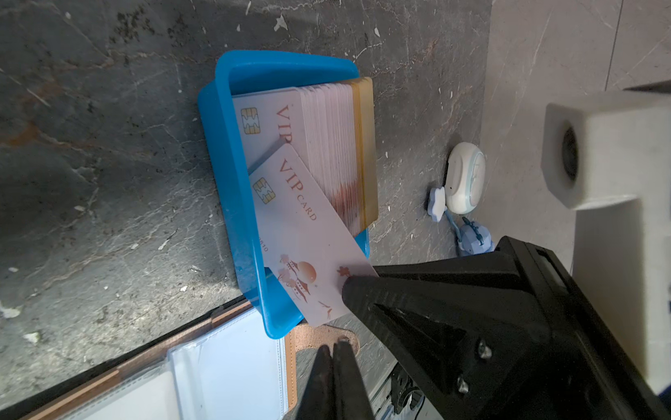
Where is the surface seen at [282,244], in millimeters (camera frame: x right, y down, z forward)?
(-26, 16, 138)

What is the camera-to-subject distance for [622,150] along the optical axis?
0.074 m

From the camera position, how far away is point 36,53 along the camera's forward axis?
94 millimetres

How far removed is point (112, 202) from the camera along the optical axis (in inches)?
4.59

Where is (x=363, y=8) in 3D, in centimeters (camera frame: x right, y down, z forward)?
(2.2, -15.3, 22.2)

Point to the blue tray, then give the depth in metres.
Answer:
(225, 163), 0.123 metres

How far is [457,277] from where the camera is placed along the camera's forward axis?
4.44 inches

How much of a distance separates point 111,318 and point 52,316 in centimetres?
2.0

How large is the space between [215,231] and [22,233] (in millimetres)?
72

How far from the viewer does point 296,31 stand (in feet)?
0.577

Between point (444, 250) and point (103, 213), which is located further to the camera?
point (444, 250)

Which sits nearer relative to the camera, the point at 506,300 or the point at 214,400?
the point at 506,300

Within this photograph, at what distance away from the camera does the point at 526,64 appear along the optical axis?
20.39 inches

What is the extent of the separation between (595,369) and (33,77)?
204mm

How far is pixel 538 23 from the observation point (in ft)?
1.618

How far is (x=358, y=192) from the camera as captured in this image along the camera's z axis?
16.7cm

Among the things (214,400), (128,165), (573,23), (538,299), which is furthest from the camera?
(573,23)

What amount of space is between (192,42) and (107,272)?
106 mm
